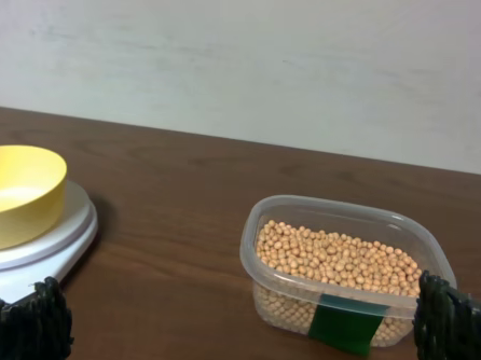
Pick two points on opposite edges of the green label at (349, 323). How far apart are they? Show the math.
Physical size ≈ 4.7 cm
Endpoints: (315, 312), (374, 331)
Apparent size = √((374 - 315)² + (331 - 312)²) = 62 px
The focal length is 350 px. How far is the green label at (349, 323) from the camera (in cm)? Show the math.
Depth = focal length × physical size / apparent size = 350 × 4.7 / 62 = 26.5 cm
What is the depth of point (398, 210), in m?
0.464
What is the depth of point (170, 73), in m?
0.582
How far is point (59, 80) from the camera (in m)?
0.614
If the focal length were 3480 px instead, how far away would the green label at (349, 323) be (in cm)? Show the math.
Depth = focal length × physical size / apparent size = 3480 × 4.7 / 62 = 263.8 cm
